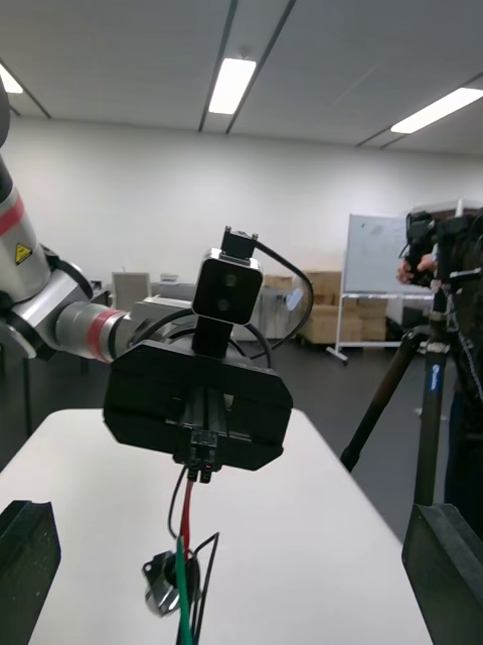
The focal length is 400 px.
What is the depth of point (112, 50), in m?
3.553
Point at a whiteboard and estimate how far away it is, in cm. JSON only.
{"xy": [372, 252], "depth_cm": 486.5}
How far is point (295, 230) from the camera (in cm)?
560.3
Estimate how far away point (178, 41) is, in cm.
341.4
